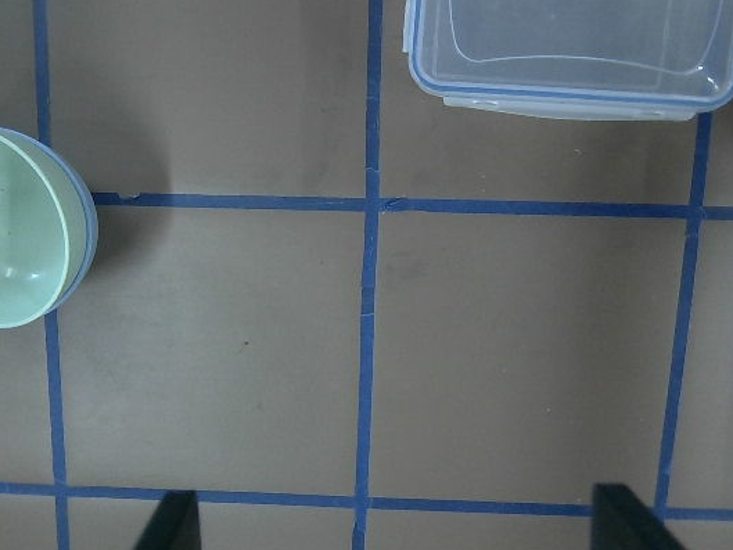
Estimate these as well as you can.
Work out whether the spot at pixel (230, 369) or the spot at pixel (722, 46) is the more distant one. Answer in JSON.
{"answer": "spot at pixel (230, 369)"}

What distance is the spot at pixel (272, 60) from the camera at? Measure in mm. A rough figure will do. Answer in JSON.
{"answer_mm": 456}

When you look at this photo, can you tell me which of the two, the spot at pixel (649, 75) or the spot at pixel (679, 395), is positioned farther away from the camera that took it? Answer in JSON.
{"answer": "spot at pixel (679, 395)"}

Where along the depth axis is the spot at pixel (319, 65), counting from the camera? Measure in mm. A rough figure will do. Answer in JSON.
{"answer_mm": 456}

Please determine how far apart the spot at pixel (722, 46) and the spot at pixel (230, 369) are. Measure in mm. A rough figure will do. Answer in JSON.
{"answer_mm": 393}

